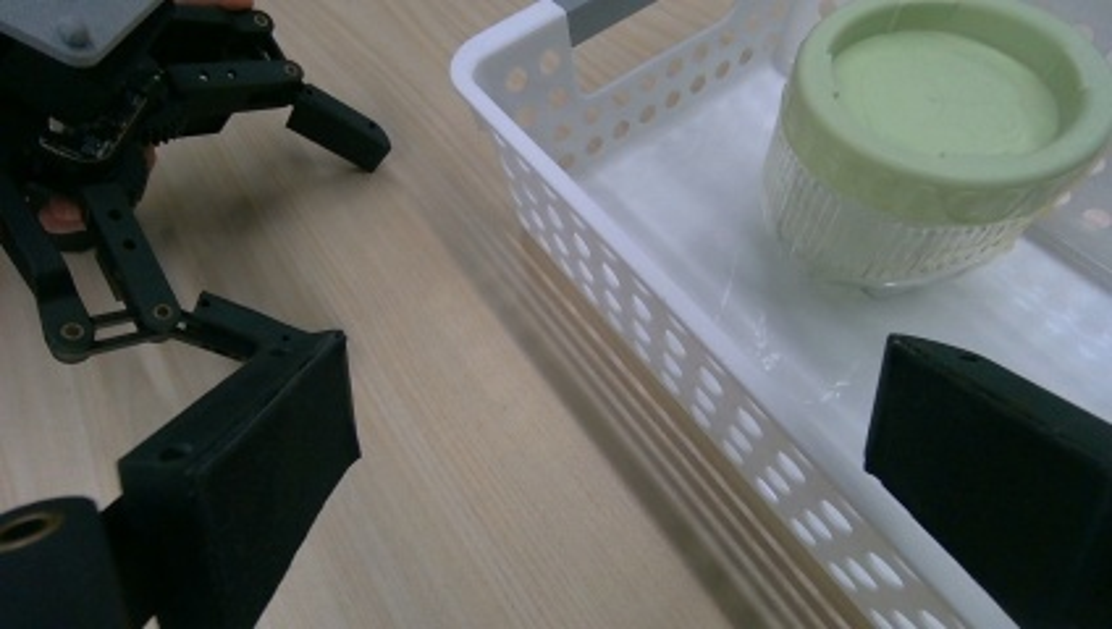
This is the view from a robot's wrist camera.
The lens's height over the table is 19.0cm.
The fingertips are 8.6cm off the table.
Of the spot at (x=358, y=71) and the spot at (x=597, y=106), the spot at (x=597, y=106) is higher.
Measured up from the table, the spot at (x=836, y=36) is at 7.3cm.
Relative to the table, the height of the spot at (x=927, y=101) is 6.6cm.
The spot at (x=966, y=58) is 6.6cm above the table.
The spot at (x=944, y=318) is 0.0cm above the table.
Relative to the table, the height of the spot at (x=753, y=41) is 2.0cm.
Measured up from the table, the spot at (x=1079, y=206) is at 1.7cm.
